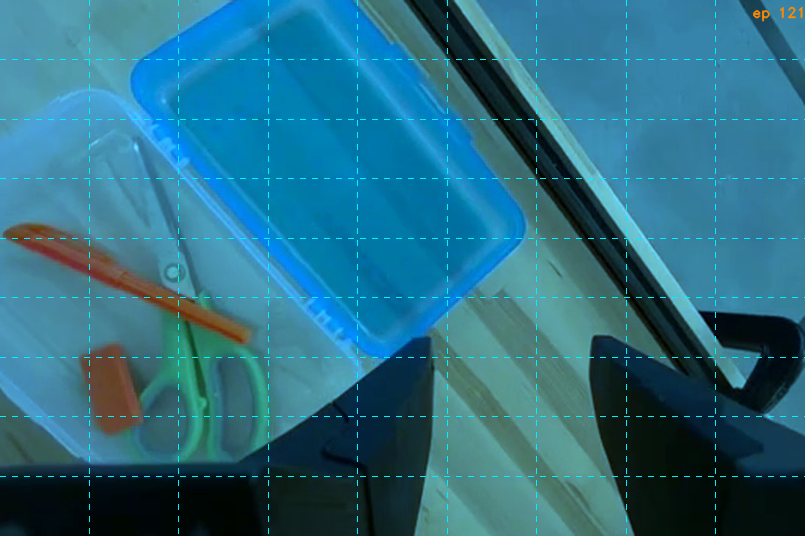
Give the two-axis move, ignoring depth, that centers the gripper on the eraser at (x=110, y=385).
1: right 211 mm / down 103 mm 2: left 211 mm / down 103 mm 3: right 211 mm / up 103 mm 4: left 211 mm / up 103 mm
2
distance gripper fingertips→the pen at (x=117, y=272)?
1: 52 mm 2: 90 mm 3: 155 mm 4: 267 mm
4
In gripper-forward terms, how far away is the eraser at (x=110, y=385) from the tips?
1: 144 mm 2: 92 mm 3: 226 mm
1
